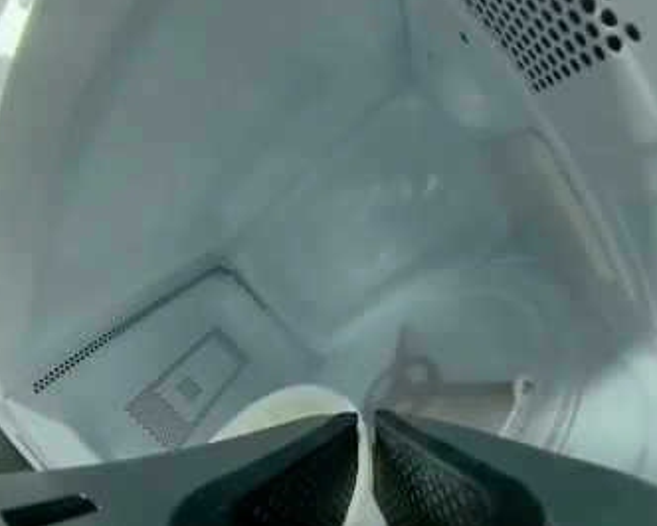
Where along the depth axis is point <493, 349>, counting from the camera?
6.0 inches

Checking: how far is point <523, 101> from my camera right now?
2.8 inches

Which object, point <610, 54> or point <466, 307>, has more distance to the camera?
Point <466, 307>

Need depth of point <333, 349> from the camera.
13.8 inches

